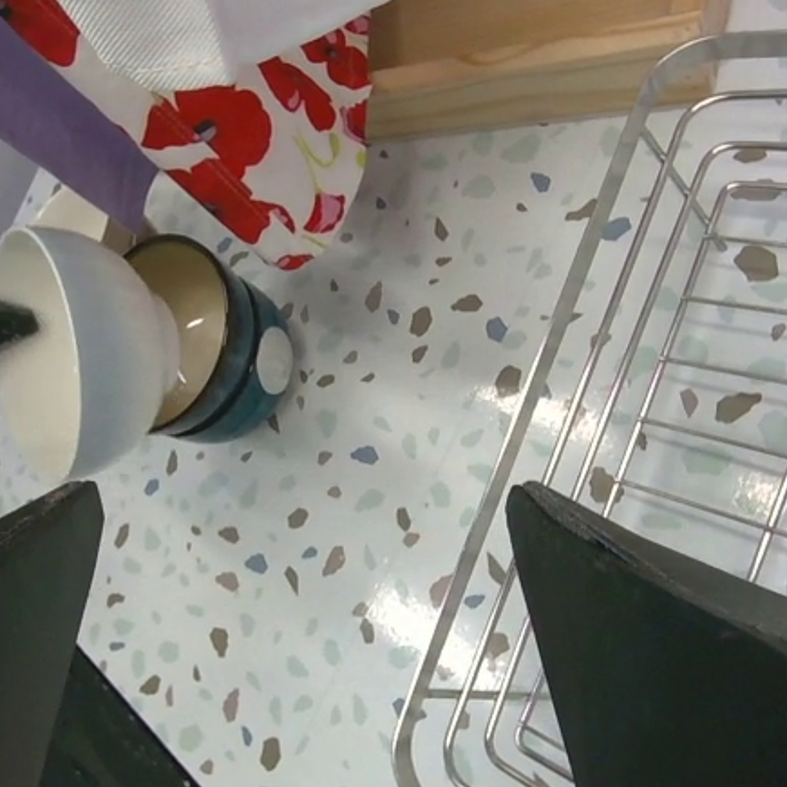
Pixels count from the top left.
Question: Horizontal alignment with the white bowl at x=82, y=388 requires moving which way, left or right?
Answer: left

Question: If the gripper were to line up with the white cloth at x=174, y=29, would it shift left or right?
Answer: left

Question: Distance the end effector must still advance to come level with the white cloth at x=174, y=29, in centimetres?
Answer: 9.1 cm

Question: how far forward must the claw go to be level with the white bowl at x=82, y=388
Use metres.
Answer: 0.106 m

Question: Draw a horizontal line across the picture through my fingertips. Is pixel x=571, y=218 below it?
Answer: no

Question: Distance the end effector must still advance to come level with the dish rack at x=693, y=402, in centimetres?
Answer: 13.7 cm

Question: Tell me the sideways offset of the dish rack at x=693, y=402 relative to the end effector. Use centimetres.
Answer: right 18.4 cm

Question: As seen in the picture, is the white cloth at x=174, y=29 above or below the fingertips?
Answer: above

